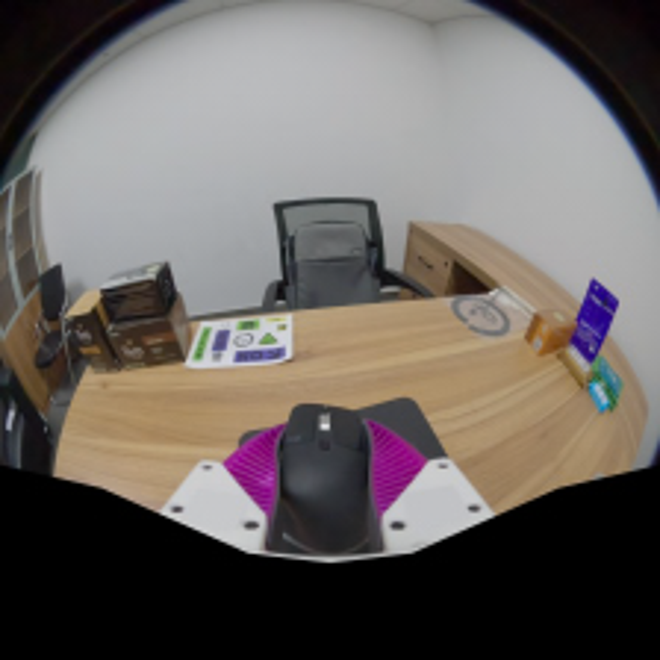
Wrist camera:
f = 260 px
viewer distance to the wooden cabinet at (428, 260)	1148 millimeters
